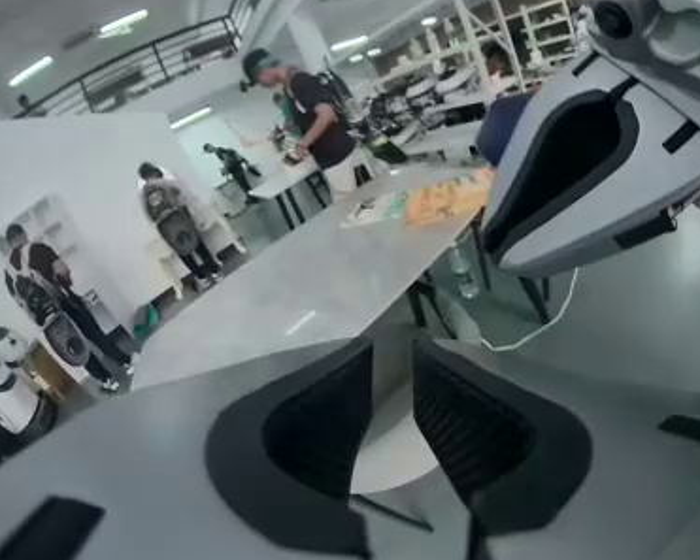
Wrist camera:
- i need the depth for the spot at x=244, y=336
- 0.704 metres.
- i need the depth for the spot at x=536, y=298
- 1.057 metres.
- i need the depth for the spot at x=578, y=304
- 1.034 metres.
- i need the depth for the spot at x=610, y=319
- 0.902 metres.
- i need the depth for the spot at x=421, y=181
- 0.887 metres.
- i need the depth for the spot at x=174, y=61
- 3.740 metres.
